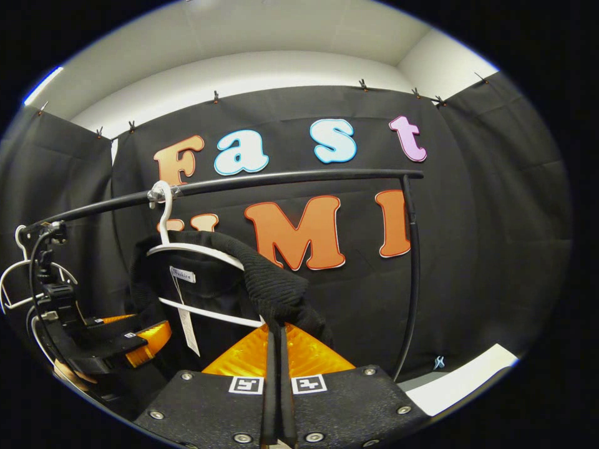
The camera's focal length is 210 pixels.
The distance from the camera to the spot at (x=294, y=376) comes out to seven centimetres.
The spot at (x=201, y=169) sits eighty-one centimetres from the camera.
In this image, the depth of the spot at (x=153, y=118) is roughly eighty-four centimetres.
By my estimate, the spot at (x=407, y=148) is eighty-six centimetres from the camera.
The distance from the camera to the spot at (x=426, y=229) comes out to eighty-five centimetres.
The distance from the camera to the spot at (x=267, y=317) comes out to thirteen centimetres.
